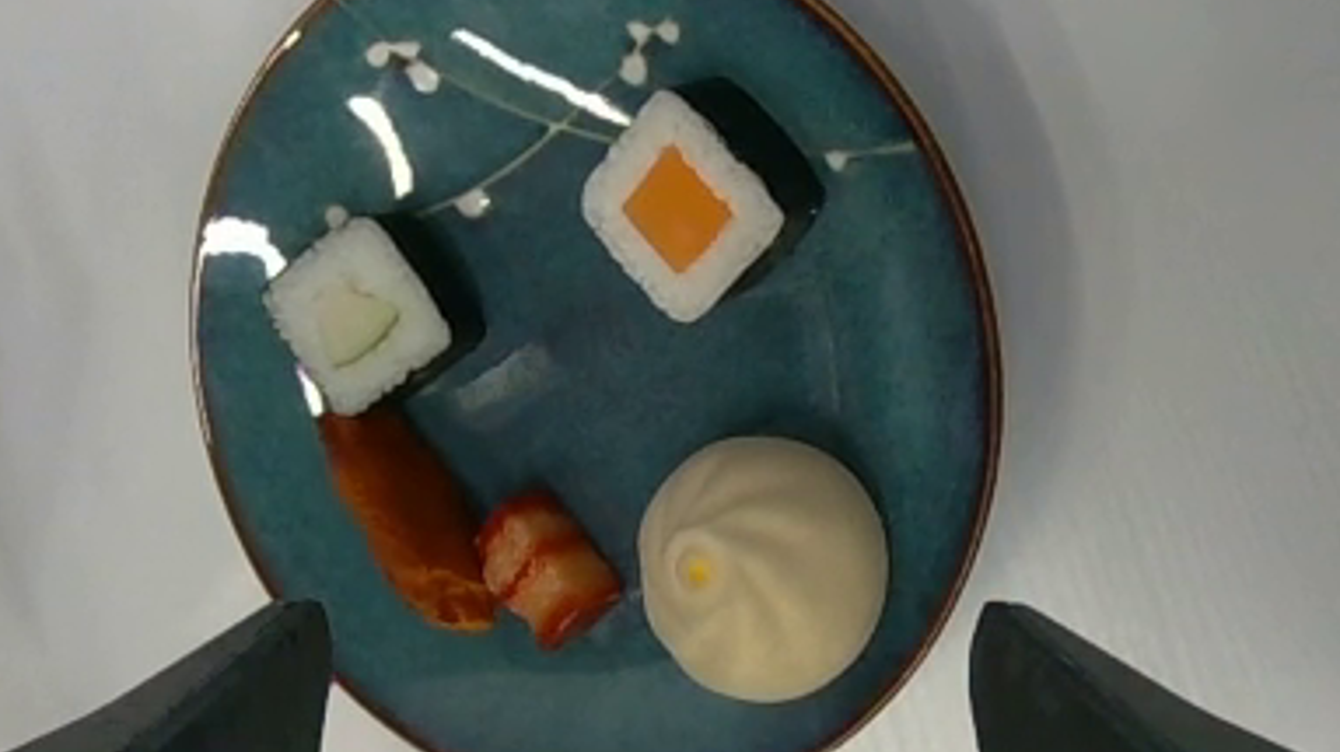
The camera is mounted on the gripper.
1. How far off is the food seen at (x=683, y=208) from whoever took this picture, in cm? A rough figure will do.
29 cm from the camera.
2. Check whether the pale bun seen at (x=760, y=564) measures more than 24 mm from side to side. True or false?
true
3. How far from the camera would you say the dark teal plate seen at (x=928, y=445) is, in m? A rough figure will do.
The depth is 0.29 m.
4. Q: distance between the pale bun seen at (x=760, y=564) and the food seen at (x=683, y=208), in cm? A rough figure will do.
Just about 8 cm.
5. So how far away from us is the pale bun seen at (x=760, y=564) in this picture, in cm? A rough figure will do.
29 cm or so.
